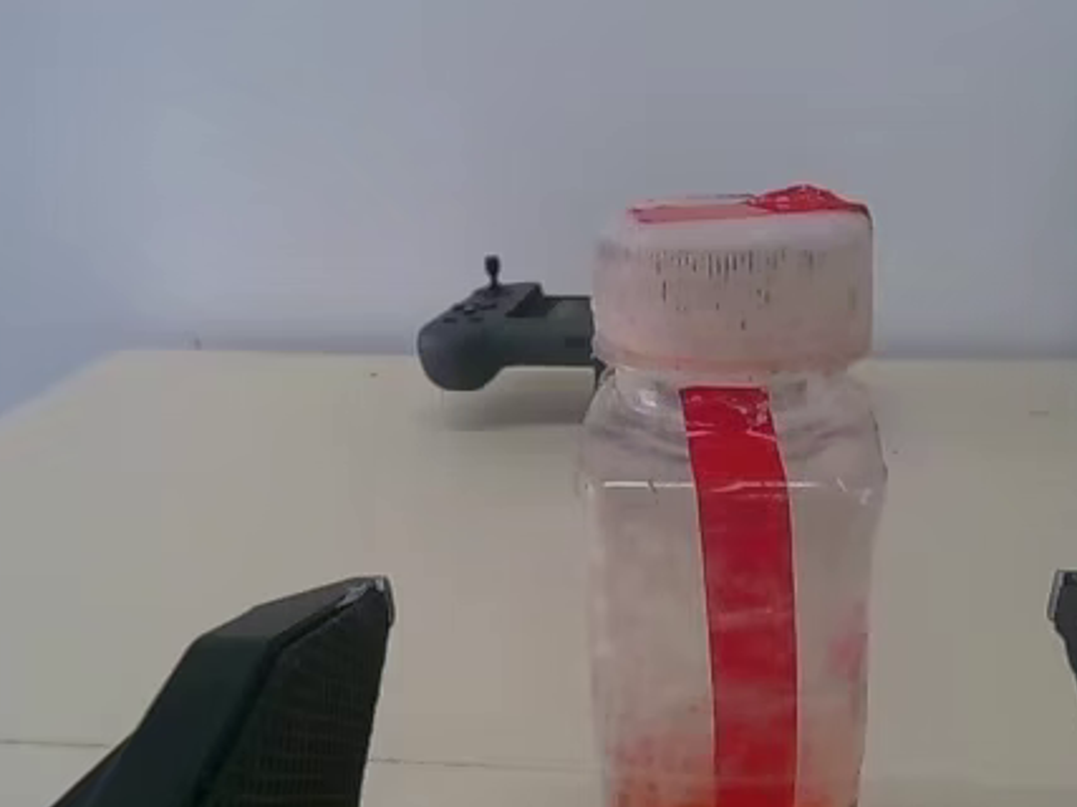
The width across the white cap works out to 23 mm.
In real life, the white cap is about 36 mm long.
